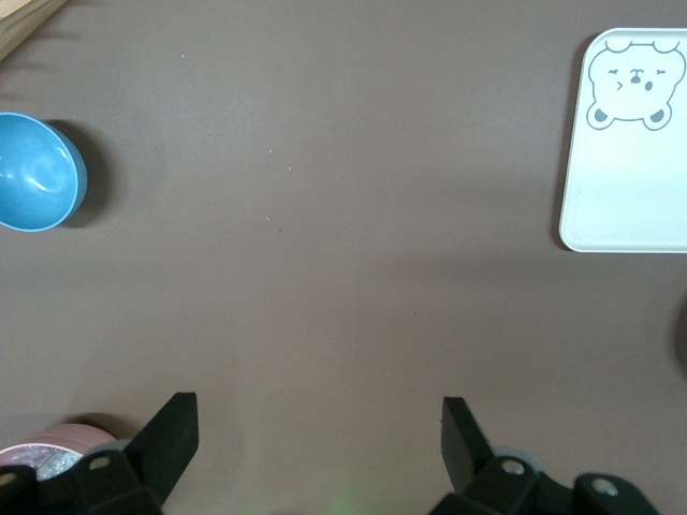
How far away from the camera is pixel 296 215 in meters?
0.54

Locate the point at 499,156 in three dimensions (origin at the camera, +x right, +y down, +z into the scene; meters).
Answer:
(0.193, -0.134, 0.524)

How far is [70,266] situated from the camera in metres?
0.56

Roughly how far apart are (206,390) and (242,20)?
49.3cm

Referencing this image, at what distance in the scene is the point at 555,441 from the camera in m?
0.63

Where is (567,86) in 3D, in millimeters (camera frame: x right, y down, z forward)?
(269, -214, 503)

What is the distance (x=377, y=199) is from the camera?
1.763 feet

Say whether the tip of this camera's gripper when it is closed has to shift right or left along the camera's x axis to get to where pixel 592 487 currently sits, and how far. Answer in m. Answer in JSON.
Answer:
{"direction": "right", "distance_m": 0.066}

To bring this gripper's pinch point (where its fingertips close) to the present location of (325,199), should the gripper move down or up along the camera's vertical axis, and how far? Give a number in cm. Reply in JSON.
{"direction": "up", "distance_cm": 14.4}

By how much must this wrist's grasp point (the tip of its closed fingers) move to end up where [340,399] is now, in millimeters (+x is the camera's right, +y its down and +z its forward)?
(1, 140, 447)

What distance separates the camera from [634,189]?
53.2 centimetres

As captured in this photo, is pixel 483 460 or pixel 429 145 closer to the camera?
pixel 483 460

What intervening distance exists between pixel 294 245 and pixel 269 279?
0.06 metres

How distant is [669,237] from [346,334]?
0.45 m

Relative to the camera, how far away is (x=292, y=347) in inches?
23.21

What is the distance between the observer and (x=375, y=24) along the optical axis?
1.593 feet

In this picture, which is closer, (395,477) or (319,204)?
(319,204)

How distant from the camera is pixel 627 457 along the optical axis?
63.7cm

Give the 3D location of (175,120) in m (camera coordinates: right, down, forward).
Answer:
(-0.212, -0.175, 0.512)

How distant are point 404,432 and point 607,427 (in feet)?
1.01

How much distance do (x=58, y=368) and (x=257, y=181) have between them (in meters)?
0.40

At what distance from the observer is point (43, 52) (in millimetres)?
493

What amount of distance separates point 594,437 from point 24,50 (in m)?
0.93

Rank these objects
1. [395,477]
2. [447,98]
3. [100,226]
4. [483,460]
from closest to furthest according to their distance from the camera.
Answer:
[483,460] → [447,98] → [100,226] → [395,477]

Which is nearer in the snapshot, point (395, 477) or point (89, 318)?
point (89, 318)

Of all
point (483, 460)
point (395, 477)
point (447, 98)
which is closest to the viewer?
point (483, 460)

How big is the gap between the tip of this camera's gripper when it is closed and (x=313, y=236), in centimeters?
39.9
